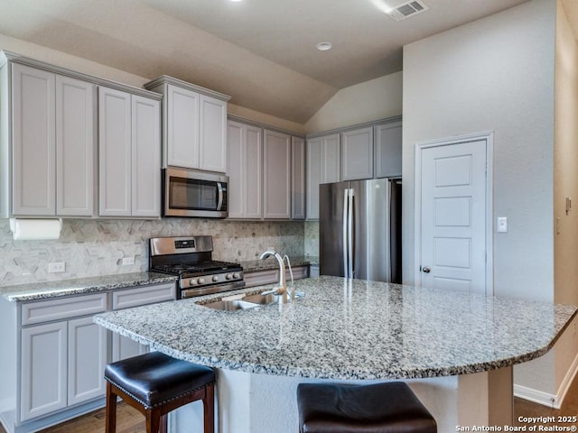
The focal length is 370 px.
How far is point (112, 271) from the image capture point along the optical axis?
10.5ft

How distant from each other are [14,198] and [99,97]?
38.4 inches

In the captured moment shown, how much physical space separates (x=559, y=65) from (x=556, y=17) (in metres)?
0.34

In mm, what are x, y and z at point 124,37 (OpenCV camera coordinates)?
(-1339, -1456, 2992)

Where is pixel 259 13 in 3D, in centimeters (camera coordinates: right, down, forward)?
(-24, -164, 296)

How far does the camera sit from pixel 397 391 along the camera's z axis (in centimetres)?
130

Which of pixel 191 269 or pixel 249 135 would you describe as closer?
pixel 191 269

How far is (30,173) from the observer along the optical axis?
2.51 meters

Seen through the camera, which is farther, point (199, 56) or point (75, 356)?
point (199, 56)

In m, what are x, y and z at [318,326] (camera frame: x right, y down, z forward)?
(0.12, 0.46, 1.54)

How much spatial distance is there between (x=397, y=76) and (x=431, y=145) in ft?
4.28

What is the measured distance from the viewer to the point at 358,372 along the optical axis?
1.09 metres

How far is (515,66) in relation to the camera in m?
2.83

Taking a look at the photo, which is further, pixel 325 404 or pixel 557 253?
pixel 557 253

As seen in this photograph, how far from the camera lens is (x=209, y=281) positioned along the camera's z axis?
10.7 feet

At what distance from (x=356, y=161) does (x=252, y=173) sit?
120 cm

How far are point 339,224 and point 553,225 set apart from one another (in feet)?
5.88

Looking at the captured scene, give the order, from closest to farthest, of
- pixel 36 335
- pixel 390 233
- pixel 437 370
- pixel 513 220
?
pixel 437 370 → pixel 36 335 → pixel 513 220 → pixel 390 233

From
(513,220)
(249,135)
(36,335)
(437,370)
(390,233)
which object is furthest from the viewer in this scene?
(249,135)

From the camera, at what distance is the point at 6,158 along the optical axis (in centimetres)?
245

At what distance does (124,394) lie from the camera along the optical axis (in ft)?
4.99

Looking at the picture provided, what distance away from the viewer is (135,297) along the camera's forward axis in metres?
2.81

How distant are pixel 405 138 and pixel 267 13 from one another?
1639 mm
